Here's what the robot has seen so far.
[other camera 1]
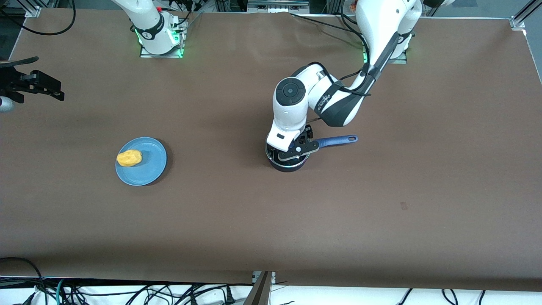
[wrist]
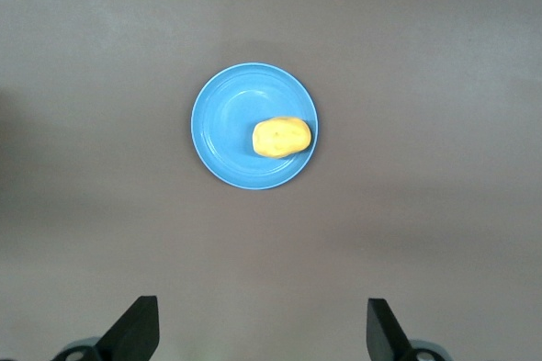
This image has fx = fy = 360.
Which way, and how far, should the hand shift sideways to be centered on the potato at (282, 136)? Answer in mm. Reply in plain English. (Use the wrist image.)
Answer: 3 millimeters right or so.
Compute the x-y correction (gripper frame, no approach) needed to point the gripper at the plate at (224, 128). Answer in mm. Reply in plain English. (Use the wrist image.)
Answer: Adjust 92 millimeters left and 89 millimeters up.
